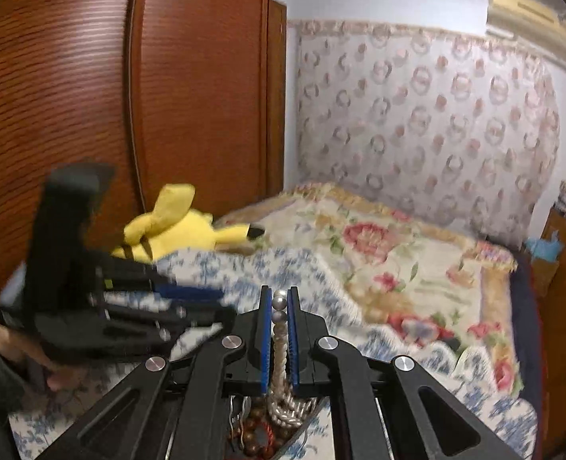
Operator: How far is the box seen at (x=281, y=411) from me, looking through this camera in inches? Answer in a sentence.
Robot: Measured from the camera, the box seen at (x=281, y=411) is 7.2 inches away.
Operator: Quick one: depth of the wooden wardrobe seen at (x=121, y=104) in inches? Answer in a sentence.
Robot: Measured from the camera, the wooden wardrobe seen at (x=121, y=104) is 25.4 inches away.
Operator: If I'm looking through this camera, how far away is the surface at (x=254, y=87) in inches? Answer in a sentence.
Robot: The surface at (x=254, y=87) lies at roughly 43.1 inches from the camera.
Operator: Measure the box seen at (x=281, y=411) to the wooden wardrobe seen at (x=121, y=104), straight line. Answer in inches. Answer in a sentence.
Robot: As the crow flies, the box seen at (x=281, y=411) to the wooden wardrobe seen at (x=121, y=104) is 37.5 inches.
Operator: distance camera the surface at (x=185, y=158)
Answer in inches. Answer in a sentence.
Robot: The z-distance from the camera to the surface at (x=185, y=158) is 36.3 inches.
